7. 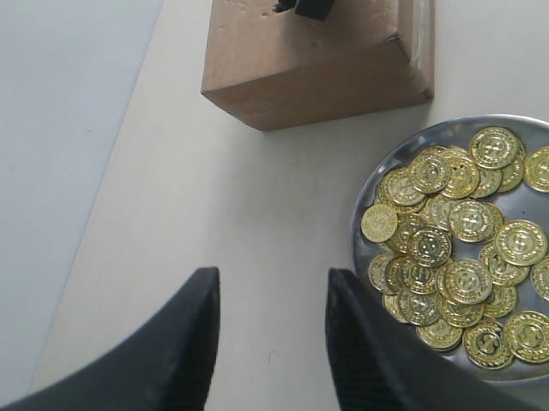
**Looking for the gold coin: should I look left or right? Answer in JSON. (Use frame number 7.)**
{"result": "right"}

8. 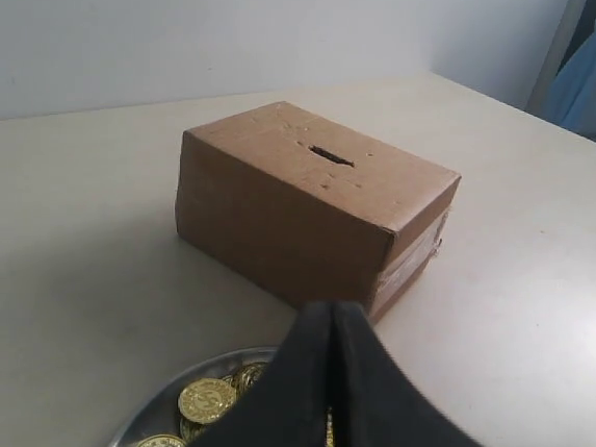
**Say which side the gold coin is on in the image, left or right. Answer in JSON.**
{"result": "left"}

